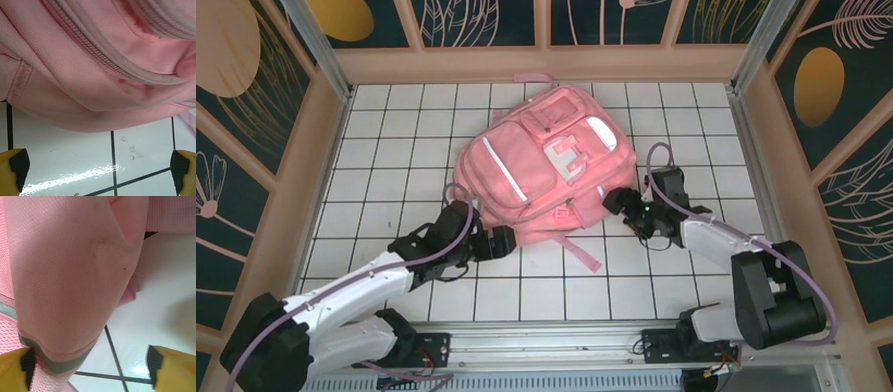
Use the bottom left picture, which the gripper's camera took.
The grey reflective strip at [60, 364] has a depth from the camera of 8.8 centimetres.
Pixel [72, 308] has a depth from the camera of 7.2 centimetres.
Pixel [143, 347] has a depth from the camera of 12.0 centimetres.
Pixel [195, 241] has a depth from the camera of 9.0 centimetres.
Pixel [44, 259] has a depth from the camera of 6.2 centimetres.
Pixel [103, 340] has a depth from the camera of 14.4 centimetres.
